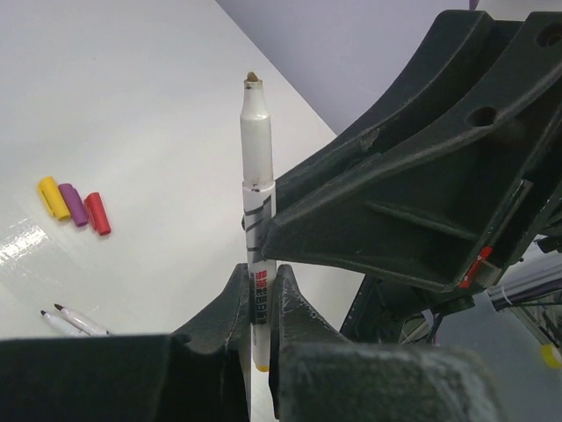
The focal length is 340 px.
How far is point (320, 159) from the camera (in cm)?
12.0
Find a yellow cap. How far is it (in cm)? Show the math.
Position in the image: (49, 192)
Opposite edges: (43, 179), (62, 219)
Span in pixels = sqrt((62 - 43)^2 + (219 - 179)^2) = 44 px
Actual span: about 4.1 cm
Depth = focal length * actual span / span in pixels = 340 * 4.1 / 44 = 31.7 cm
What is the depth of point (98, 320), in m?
0.282
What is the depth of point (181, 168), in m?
0.413
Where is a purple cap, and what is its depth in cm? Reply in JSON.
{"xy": [71, 197], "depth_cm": 30.9}
